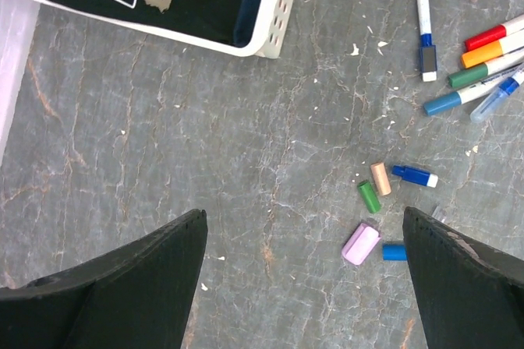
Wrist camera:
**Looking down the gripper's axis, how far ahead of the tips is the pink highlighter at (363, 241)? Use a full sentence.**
Along the gripper's pointing direction, the pink highlighter at (363, 241) lies ahead of the fingertips by 76 millimeters.

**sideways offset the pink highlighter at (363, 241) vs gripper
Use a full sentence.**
Relative to the jaws, the side-to-side position of the pink highlighter at (363, 241) is 57 millimeters right.

